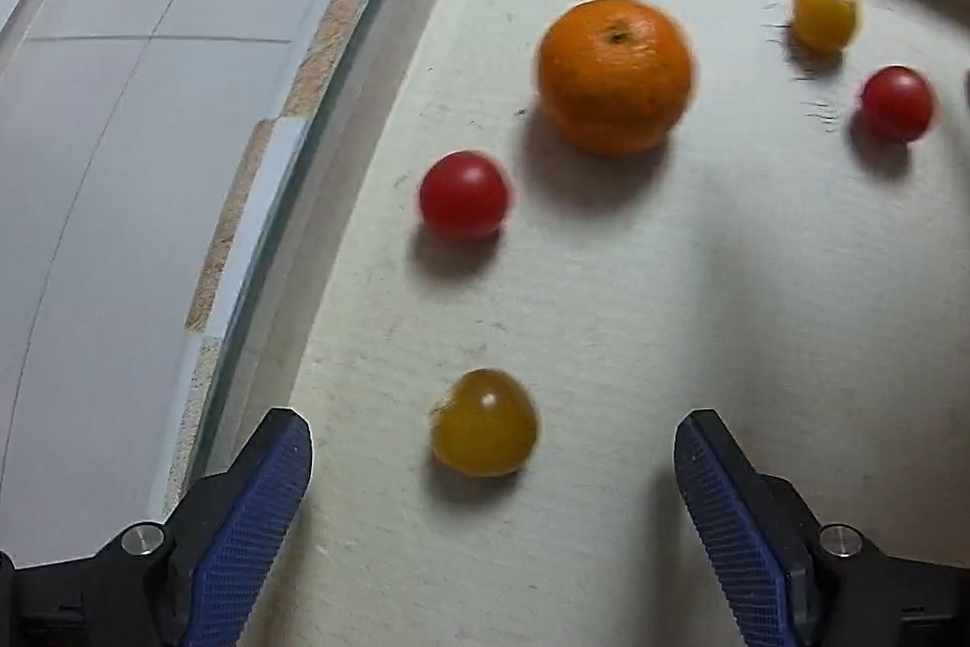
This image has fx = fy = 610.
Prompt: How wide is the dark yellow tomato, for grasping purposes? Reply in plain English.
Response: It's about 2.1cm across.

Prompt: Checking: how far is the dark yellow tomato at column 483, row 420 from the shallow cream tray at column 618, row 585? Reply in plain English.
Response: That's roughly 5.2cm.

Prompt: camera to the dark yellow tomato distance pls
Reply in plain English.
Response: The depth is 11.6cm.

